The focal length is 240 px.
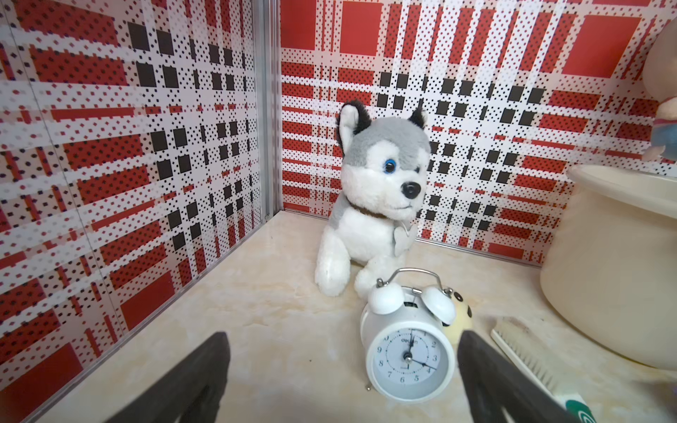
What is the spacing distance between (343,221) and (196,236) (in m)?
0.249

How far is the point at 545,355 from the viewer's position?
0.279 metres

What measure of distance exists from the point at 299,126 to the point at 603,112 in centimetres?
52.4

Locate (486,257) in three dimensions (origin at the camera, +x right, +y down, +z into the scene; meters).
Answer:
(0.280, 0.087, 0.461)

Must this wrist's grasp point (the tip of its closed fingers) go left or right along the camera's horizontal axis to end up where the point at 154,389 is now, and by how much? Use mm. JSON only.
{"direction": "left", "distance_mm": 52}

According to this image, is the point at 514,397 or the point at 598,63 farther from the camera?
the point at 598,63

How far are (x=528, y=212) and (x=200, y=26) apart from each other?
2.049 ft

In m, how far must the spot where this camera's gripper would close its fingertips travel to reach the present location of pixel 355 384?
0.172

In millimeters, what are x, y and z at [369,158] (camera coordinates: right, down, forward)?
(29, -49, 248)

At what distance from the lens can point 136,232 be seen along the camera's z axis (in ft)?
0.935

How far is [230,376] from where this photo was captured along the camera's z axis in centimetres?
22.5

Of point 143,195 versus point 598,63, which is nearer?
point 143,195

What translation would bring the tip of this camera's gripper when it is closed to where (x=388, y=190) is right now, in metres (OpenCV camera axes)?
(0.048, -0.068, 0.150)

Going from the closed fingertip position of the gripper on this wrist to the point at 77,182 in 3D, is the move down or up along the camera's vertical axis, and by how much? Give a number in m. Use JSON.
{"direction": "up", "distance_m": 0.074}

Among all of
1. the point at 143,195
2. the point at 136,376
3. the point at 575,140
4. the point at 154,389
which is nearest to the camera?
the point at 154,389

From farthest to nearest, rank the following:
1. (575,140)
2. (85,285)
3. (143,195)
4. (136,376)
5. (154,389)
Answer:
(575,140) → (143,195) → (85,285) → (136,376) → (154,389)

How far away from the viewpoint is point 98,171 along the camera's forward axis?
0.769ft

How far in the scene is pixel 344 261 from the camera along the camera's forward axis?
31.8cm

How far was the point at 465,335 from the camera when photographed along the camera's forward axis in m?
0.091

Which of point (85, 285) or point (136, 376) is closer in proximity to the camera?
point (136, 376)

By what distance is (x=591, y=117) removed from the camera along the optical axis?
1.279ft

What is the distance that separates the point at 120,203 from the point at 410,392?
1.125 feet

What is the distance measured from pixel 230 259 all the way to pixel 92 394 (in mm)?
190

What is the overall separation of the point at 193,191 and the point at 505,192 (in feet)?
1.825

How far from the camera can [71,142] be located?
8.23 inches

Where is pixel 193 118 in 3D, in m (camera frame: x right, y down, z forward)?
(-0.207, -0.118, 0.330)

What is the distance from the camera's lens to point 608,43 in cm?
34.9
